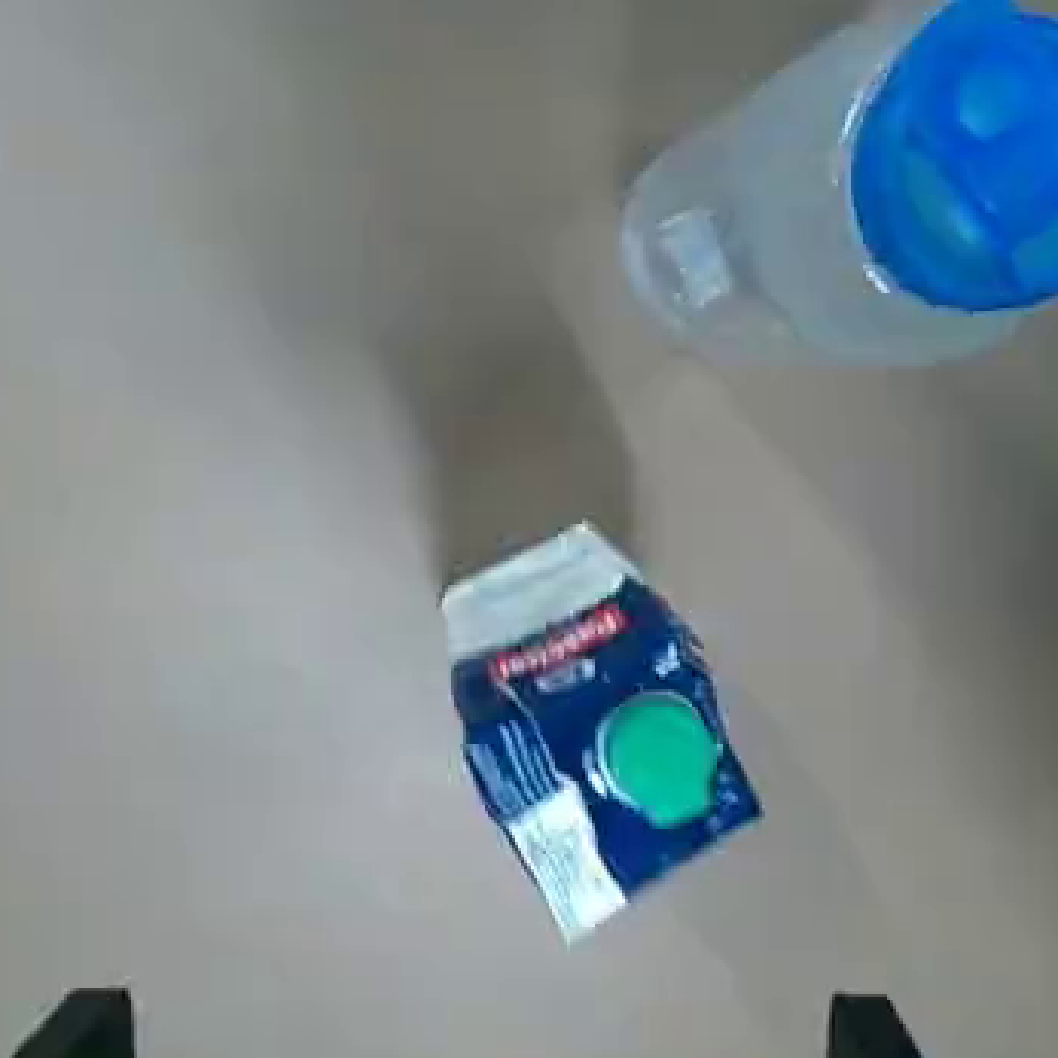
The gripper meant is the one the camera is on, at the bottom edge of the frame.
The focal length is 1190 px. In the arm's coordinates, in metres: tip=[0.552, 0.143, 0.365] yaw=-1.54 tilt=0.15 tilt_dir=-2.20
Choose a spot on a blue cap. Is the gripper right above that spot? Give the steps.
Blue cap: at (995, 160)
Spot straight below the gripper: (443, 560)
Error right in the image ~ 0.118 m
Error up in the image ~ 0.125 m
Image right, in the arm's axes = (cos(yaw), sin(yaw)) = (cos(-1.54), sin(-1.54)) = (0.031, -1.000)
Image up, in the arm's axes = (-sin(yaw), cos(yaw)) = (1.000, 0.031)
Move = error right * image right + error up * image up = 0.118 * (0.031, -1.000) + 0.125 * (1.000, 0.031) = (0.129, -0.114) m
Target = tip + move = (0.552, 0.143) + (0.129, -0.114) = (0.681, 0.029) m
Length of the move = sqrt(0.129**2 + (-0.114)**2) = 0.172 m
Lined up (within 0.02 m)? 0.172 >= 0.02, so no
